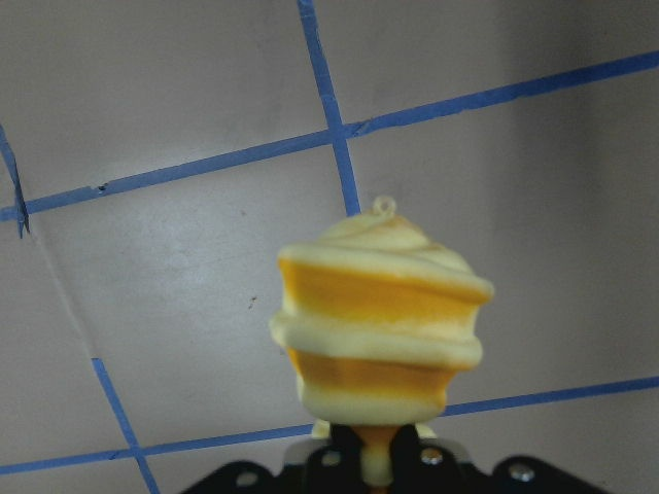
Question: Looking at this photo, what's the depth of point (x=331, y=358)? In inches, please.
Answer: Around 4.5 in

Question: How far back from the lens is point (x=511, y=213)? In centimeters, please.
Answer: Around 33.9 cm

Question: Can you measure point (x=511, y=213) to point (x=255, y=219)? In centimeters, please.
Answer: Around 18.5 cm

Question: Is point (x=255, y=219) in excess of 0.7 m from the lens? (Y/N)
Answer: N

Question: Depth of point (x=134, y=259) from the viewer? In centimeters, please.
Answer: Around 37.7 cm

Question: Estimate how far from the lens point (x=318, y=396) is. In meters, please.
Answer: Around 0.120 m

